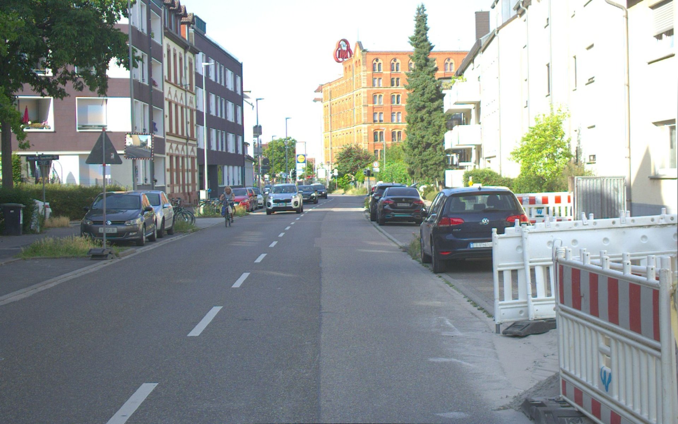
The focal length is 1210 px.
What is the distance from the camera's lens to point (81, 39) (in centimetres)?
4410

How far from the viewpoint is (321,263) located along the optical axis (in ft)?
76.9

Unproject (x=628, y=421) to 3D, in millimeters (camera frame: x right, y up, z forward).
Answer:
(1607, -1172, 6675)

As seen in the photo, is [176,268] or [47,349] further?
[176,268]

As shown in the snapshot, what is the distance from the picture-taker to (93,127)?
63.6 metres

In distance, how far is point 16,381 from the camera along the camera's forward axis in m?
9.76

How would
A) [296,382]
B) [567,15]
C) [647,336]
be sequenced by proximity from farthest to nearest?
[567,15], [296,382], [647,336]

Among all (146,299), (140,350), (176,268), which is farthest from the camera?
(176,268)

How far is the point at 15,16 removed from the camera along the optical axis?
37.4 metres

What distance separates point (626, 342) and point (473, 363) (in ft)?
13.1

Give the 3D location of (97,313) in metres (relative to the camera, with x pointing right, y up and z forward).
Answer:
(-2.97, -1.30, 15.01)

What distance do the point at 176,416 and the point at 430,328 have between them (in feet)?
17.1

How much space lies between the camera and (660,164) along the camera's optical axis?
28989mm

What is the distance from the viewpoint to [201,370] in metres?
10.1

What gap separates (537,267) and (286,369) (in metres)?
3.42

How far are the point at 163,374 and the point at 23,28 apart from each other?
29440mm

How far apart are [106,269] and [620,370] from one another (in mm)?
17319

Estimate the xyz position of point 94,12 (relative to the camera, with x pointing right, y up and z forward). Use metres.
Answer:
(-8.79, 7.01, 43.82)

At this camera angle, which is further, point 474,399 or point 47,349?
point 47,349

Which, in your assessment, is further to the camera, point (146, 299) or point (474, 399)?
point (146, 299)

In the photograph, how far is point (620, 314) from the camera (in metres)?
6.72

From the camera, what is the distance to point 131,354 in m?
11.1

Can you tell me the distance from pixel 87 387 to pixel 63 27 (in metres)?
39.2
